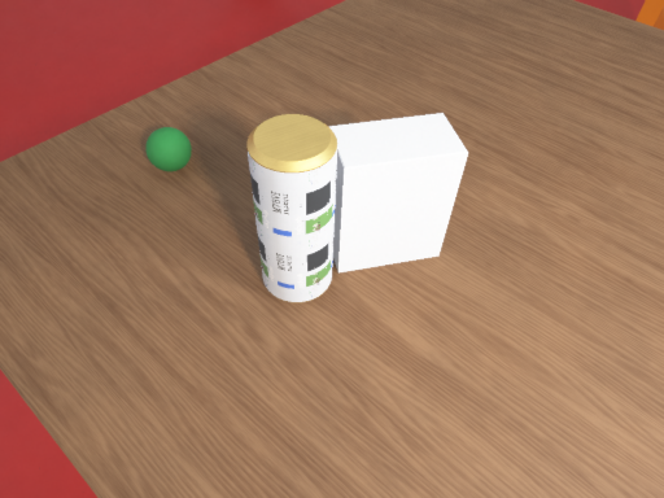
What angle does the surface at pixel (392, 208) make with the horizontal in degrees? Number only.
90
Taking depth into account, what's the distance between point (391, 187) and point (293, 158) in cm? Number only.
9
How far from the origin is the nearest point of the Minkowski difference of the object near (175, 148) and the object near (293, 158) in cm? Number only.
13
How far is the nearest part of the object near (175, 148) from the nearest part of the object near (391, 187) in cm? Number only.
14
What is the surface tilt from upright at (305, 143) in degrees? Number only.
90
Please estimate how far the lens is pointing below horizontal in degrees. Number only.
49
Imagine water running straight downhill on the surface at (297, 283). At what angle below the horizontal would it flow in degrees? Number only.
90
